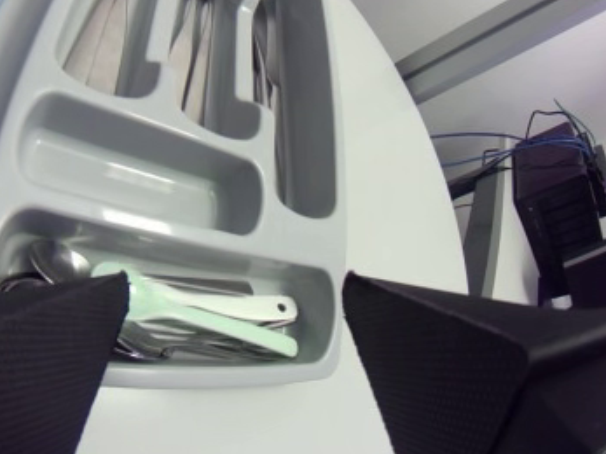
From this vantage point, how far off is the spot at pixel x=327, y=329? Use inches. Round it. 10 inches
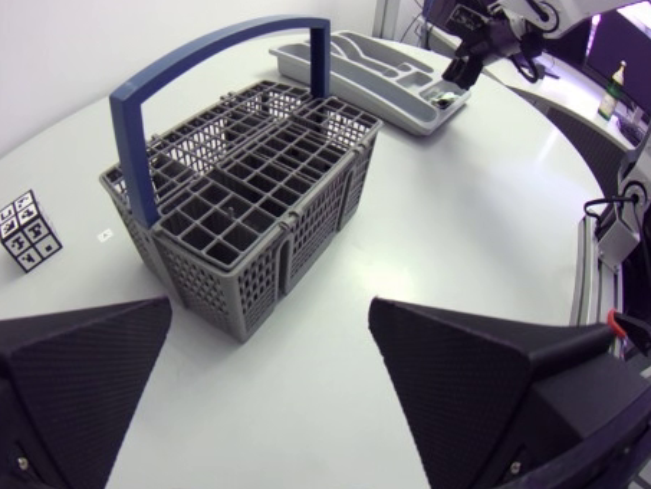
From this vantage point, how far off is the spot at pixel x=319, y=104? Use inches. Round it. 12 inches
